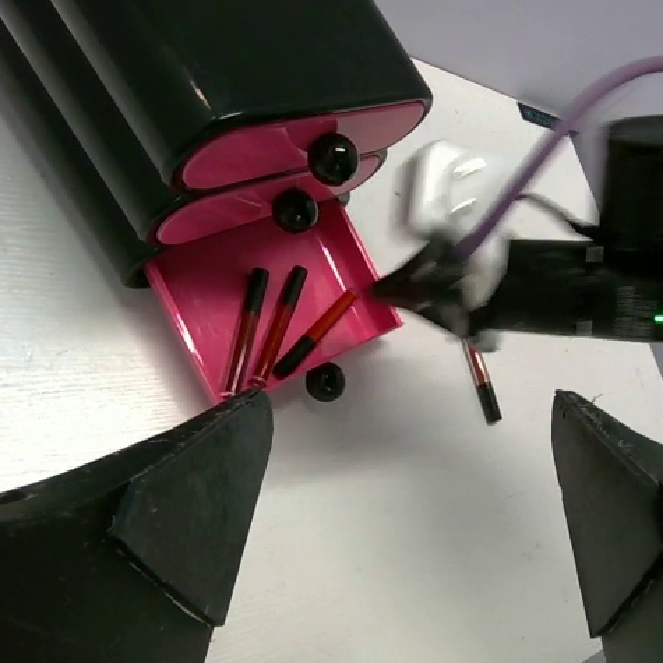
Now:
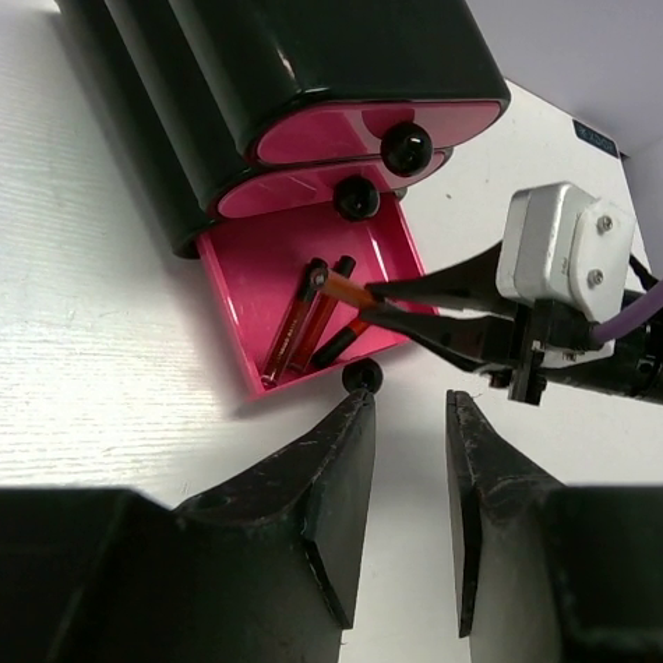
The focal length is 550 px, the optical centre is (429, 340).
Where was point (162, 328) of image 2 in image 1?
[122, 358]
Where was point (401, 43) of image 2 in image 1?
[313, 58]
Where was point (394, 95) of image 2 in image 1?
[310, 110]
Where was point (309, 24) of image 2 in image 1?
[217, 52]
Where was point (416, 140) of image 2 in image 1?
[340, 149]
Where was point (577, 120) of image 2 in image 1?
[522, 103]
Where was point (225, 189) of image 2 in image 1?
[160, 217]
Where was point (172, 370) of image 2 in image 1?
[136, 398]
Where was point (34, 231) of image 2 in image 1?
out of view
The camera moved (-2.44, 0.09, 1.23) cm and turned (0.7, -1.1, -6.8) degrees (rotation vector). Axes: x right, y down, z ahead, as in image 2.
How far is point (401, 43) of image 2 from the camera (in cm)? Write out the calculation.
Same point in image 1: (313, 58)
Lens distortion: small
With the camera's turn undone = (313, 58) rotated by (-0.7, 1.1, 6.8) degrees = (358, 56)
Disparity in x = 358 - 401 = -43 px
Pixels from centre = 358 - 429 = -71 px
Depth = (focal length · move right - pixels from centre · move ahead) / disparity = (550 · (-2.44) - (-71) · 1.23) / (-43) = (-1342 - (-87.33)) / (-43) = -1254.67 / (-43) = 29.2 cm
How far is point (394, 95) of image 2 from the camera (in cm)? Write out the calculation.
Same point in image 1: (310, 110)
Lens distortion: small
With the camera's turn undone = (310, 110) rotated by (-0.7, 1.1, 6.8) degrees = (349, 107)
Disparity in x = 349 - 394 = -45 px
Pixels from centre = 349 - 429 = -80 px
Depth = (focal length · move right - pixels from centre · move ahead) / disparity = (550 · (-2.44) - (-80) · 1.23) / (-45) = (-1342 - (-98.4)) / (-45) = -1243.6 / (-45) = 27.6 cm
